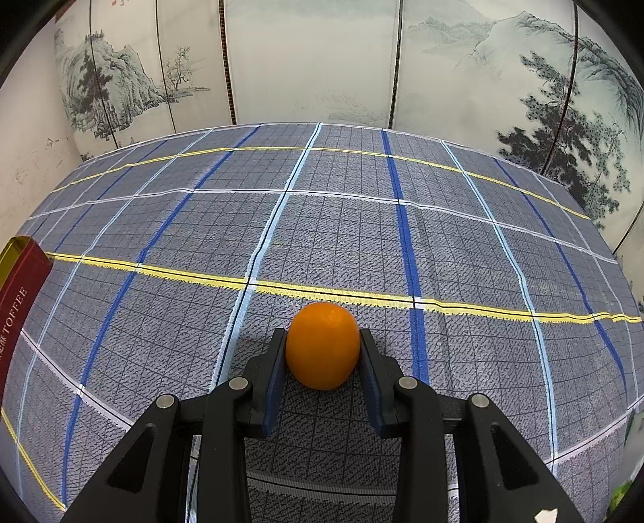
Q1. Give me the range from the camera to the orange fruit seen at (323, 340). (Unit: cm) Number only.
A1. 9.6

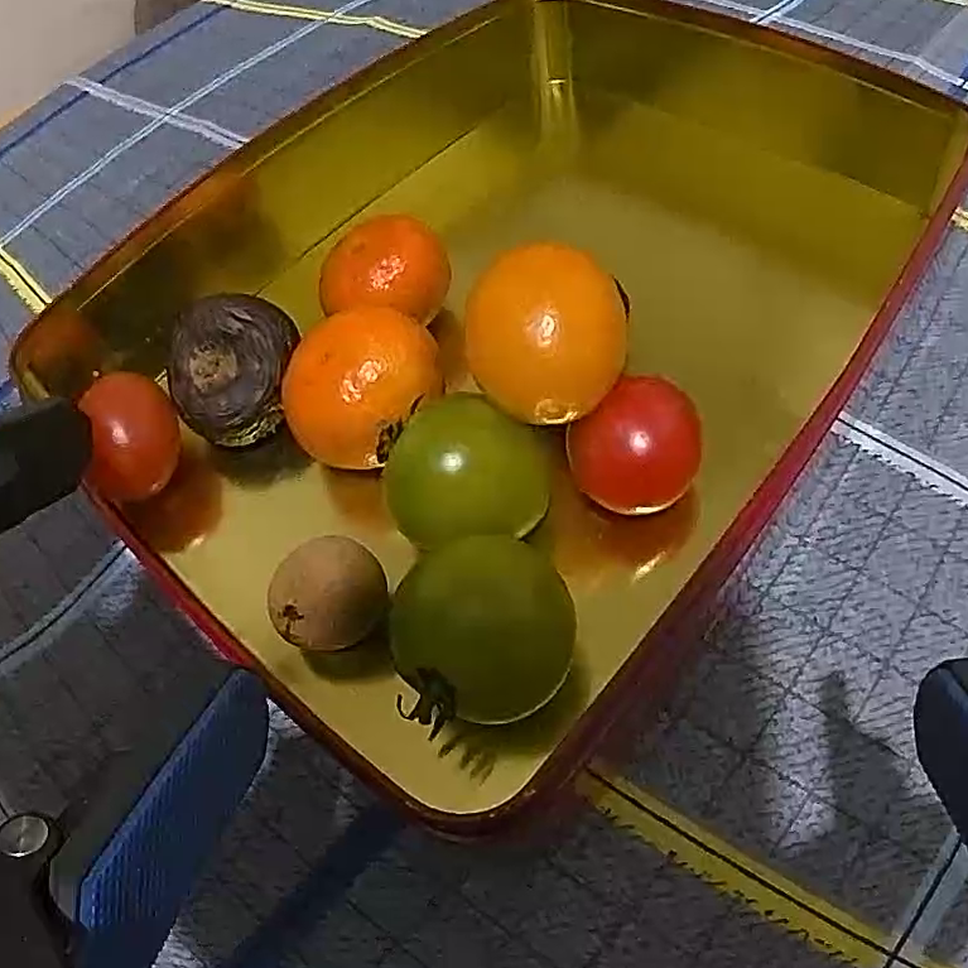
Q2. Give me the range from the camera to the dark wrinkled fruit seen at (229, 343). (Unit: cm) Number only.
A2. 18.6

